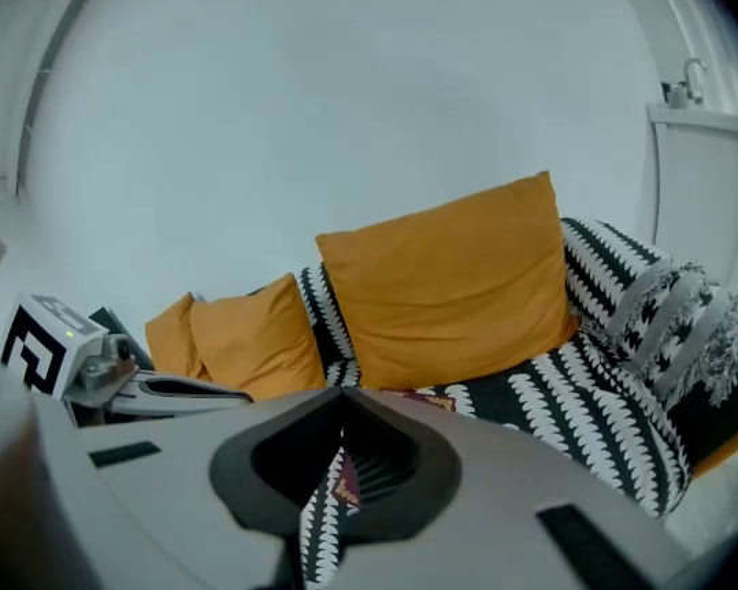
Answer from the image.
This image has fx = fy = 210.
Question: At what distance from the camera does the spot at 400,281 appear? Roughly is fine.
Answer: About 38 cm.

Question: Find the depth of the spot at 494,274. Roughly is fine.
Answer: About 35 cm.

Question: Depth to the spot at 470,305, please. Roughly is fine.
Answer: About 37 cm.

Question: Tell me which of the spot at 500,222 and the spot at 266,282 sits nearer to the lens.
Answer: The spot at 500,222.

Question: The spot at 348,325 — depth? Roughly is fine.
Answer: About 46 cm.

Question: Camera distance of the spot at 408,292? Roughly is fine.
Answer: About 38 cm.

